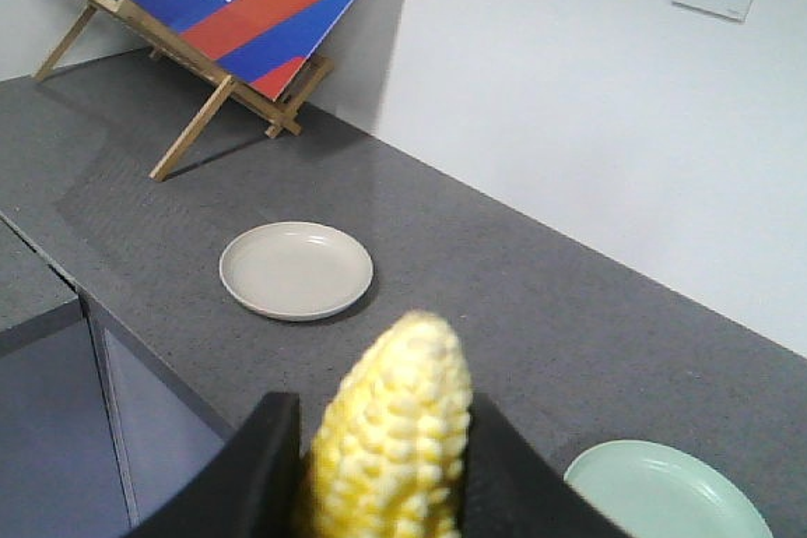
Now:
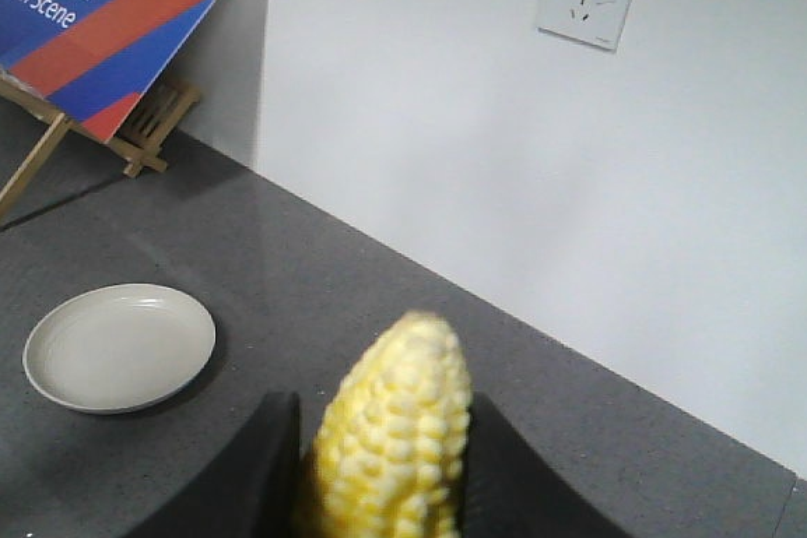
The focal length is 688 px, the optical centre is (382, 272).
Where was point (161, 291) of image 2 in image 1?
[322, 229]
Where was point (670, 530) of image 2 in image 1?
[778, 436]
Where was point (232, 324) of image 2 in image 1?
[380, 260]
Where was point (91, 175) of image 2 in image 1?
[239, 134]
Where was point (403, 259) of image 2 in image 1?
[520, 213]
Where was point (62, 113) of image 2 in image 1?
[229, 76]
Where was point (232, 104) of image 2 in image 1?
[361, 74]
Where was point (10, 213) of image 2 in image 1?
[179, 161]
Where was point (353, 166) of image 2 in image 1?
[476, 130]
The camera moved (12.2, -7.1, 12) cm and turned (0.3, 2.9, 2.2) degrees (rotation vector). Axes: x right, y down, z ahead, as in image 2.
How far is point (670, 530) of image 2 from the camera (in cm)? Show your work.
Match in image 1: (778, 436)
Lens distortion: small
With the camera's turn undone = (778, 436) rotated by (-0.3, -2.9, -2.2) degrees = (739, 421)
Shift in y = 421 - 530 = -109 px
Pixels from centre = 421 - 272 = 149 px
Depth = (focal length · move down - pixels from centre · move ahead) / shift = (688 · (-7.1) - 149 · 12) / (-109) = (-4884.8 - 1788) / (-109) = -6672.8 / (-109) = 61.2 cm
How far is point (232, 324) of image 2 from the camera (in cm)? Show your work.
Match in image 1: (380, 260)
Lens distortion: small
With the camera's turn undone = (380, 260) rotated by (-0.3, -2.9, -2.2) degrees = (345, 264)
Shift in x = 345 - 232 = 113 px
Pixels from centre = 345 - 382 = -37 px
Depth = (focal length · move right - pixels from centre · move ahead) / shift = (688 · 12.2 - (-37) · 12) / 113 = (8393.6 - (-444)) / 113 = 8837.6 / 113 = 78.2 cm
